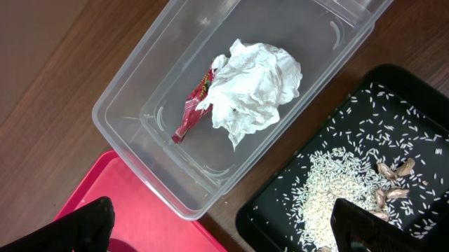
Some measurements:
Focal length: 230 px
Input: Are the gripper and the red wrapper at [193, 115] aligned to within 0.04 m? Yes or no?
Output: No
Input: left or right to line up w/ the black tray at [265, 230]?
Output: Right
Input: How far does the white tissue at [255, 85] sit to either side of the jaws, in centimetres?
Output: Right: 4.0 cm
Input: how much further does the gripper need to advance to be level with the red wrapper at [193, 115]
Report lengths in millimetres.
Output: Approximately 233 mm
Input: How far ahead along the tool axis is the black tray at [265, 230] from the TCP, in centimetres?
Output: Approximately 15.3 cm
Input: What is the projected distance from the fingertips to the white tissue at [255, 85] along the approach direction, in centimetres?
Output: Approximately 21.6 cm
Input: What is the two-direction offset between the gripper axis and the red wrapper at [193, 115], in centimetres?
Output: Left: 4.2 cm; down: 5.2 cm
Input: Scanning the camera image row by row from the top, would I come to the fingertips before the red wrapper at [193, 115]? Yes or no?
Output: No
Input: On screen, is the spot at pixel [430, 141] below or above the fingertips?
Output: Above
